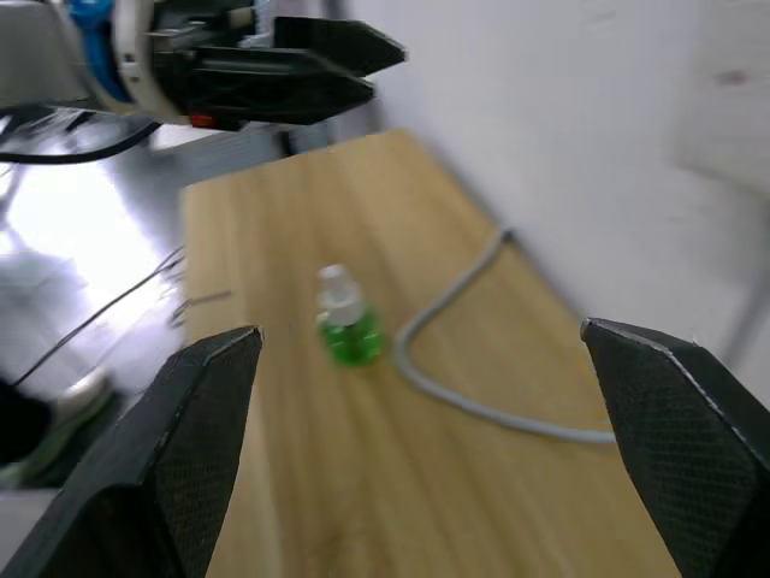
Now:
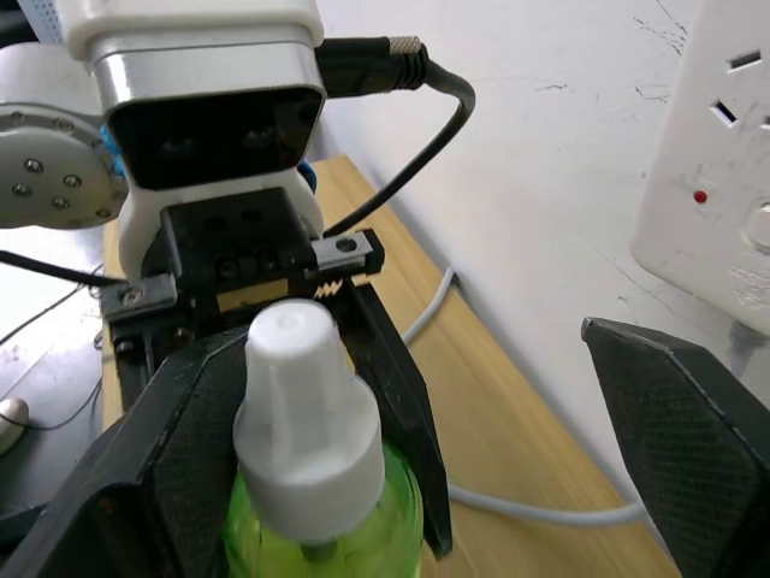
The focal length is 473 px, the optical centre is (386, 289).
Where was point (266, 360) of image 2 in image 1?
moved
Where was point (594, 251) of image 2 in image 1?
[639, 184]
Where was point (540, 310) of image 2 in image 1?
[589, 256]
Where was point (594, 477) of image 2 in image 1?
hidden
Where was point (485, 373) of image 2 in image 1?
[532, 316]
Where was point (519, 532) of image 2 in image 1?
[559, 453]
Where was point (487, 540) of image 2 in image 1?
[528, 458]
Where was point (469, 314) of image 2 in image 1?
[519, 265]
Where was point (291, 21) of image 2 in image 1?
out of view
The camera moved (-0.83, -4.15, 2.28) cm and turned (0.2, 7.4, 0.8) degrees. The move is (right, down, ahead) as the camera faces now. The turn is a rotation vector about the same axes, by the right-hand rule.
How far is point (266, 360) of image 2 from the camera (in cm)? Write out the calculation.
Same point in image 1: it moved, so can't triangulate
Estimated depth ≈ 6.7 cm
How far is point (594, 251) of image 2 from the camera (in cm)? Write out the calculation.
Same point in image 1: (639, 184)
Lens distortion: small
Corrected for the turn = (639, 184) rotated by (-0.2, -7.4, -0.8) degrees = (564, 189)
Disparity in y = 189 - 251 = -62 px
Pixels from centre = 189 - 289 = -100 px
Depth = (focal length · move down - pixels from centre · move ahead) / disparity = (473 · (-4.15) - (-100) · 2.28) / (-62) = (-1962.95 - (-228)) / (-62) = -1734.95 / (-62) = 28.0 cm
